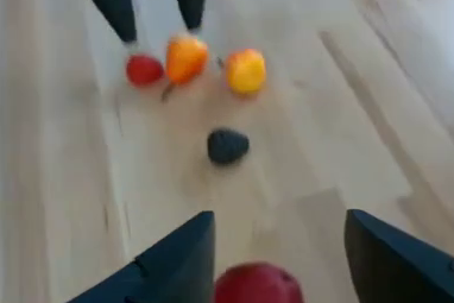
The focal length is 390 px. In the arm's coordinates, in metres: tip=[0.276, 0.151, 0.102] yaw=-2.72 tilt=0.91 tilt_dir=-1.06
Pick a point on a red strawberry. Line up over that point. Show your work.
Red strawberry: pixel (144, 70)
Going straight down, the gripper lands at: (296, 292)
Offset right in the picture: about -0.100 m
Offset up in the picture: about 0.163 m
Picture right, in the arm's axes = (cos(yaw), sin(yaw)) = (cos(-2.72), sin(-2.72)) = (-0.912, -0.409)
Picture up, in the arm's axes = (-sin(yaw), cos(yaw)) = (0.409, -0.912)
Move = offset right * picture right + offset up * picture up = -0.100 * (-0.912, -0.409) + 0.163 * (0.409, -0.912) = (0.158, -0.108) m
Target = tip + move = (0.276, 0.151) + (0.158, -0.108) = (0.434, 0.043) m
Distance to move = sqrt(0.158^2 + (-0.108)^2) = 0.191 m
Lined up before moving (within 0.02 m)? 0.191 >= 0.02, so no
